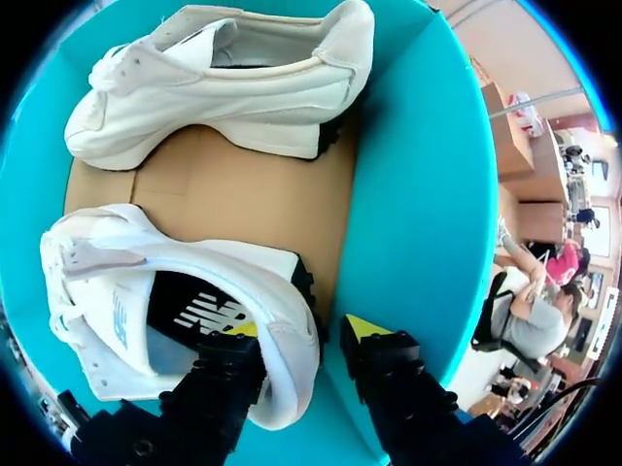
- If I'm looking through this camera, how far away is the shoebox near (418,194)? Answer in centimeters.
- It's about 9.4 centimeters away.
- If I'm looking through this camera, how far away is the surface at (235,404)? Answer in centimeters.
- It's about 4.9 centimeters away.
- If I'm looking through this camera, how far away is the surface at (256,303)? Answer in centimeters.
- It's about 7.7 centimeters away.
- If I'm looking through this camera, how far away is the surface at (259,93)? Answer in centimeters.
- It's about 8.5 centimeters away.
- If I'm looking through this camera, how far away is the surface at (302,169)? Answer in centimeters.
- It's about 17.1 centimeters away.
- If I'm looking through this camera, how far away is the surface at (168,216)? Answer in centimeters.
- It's about 14.9 centimeters away.
